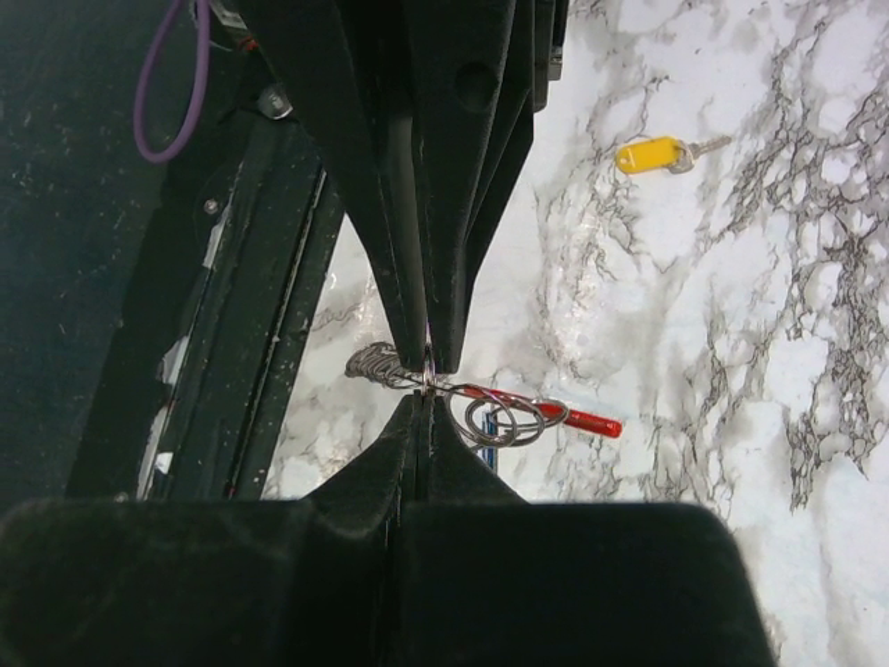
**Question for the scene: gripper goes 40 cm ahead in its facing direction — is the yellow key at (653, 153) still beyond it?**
Nope.

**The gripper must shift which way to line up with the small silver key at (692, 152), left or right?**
Right!

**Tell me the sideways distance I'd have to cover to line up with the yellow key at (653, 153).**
Close to 0.167 m right.

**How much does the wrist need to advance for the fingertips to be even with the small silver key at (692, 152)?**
0.296 m along the approach axis.

